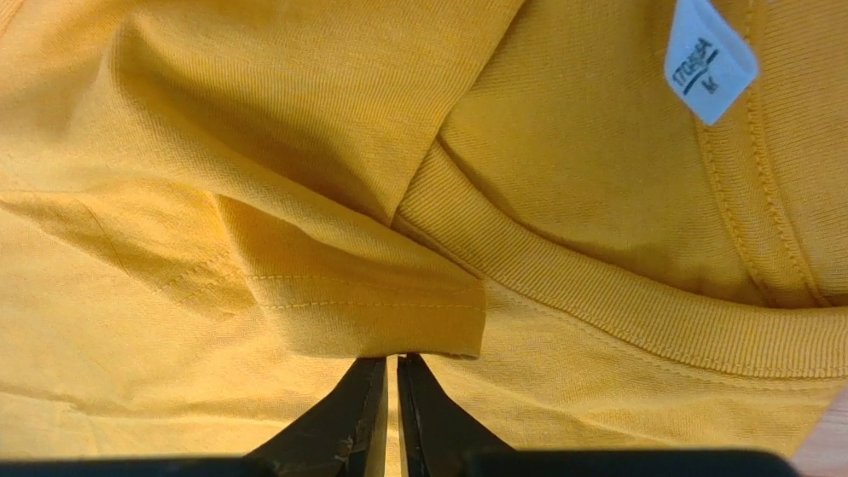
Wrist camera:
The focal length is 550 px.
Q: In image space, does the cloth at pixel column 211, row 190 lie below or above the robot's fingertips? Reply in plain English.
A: The cloth at pixel column 211, row 190 appears above the robot's fingertips in the photo.
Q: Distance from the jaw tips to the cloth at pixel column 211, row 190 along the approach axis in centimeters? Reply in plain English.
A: Approximately 1.5 cm.
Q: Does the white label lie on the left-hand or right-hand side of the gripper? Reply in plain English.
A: Right, that's it.
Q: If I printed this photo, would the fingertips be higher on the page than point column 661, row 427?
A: Yes.
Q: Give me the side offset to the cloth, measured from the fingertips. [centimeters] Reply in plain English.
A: Just about 4.0 cm left.
